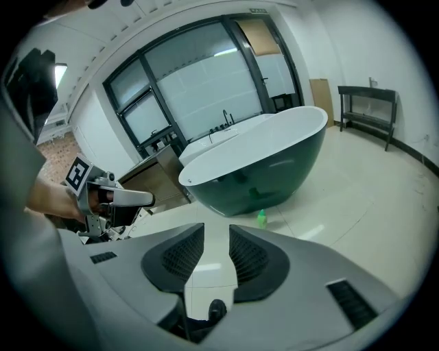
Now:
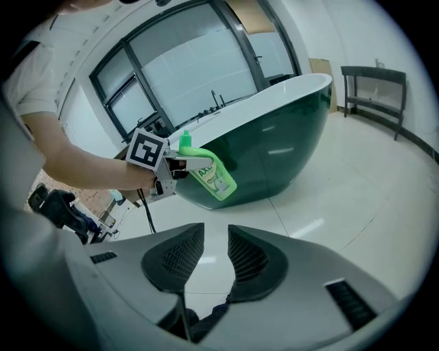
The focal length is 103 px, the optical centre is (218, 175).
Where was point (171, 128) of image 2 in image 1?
[183, 141]
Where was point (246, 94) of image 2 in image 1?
[253, 113]
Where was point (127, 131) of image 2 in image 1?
[140, 142]
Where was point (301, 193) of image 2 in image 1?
[301, 202]
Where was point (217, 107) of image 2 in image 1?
[227, 124]
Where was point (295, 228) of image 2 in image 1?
[299, 230]
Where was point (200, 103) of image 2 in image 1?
[212, 120]
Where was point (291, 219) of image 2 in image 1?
[294, 222]
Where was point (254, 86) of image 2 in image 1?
[260, 106]
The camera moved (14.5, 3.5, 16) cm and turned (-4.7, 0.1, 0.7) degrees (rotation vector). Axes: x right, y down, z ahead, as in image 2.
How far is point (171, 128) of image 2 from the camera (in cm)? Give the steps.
In image 1: (183, 141)
Lens distortion: too large to triangulate
Depth by eye ≈ 149.8 cm
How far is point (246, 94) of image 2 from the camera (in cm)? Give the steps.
In image 1: (253, 113)
Lens distortion: too large to triangulate
Depth by eye ≈ 134.6 cm
